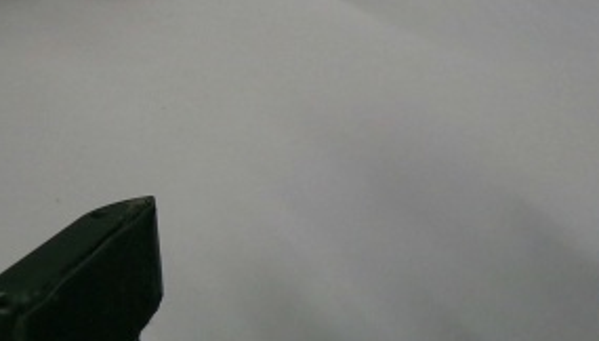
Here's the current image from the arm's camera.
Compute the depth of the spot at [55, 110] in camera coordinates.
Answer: 228 mm.
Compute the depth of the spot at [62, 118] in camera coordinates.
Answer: 224 mm.
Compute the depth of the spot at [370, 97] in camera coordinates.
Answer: 191 mm.
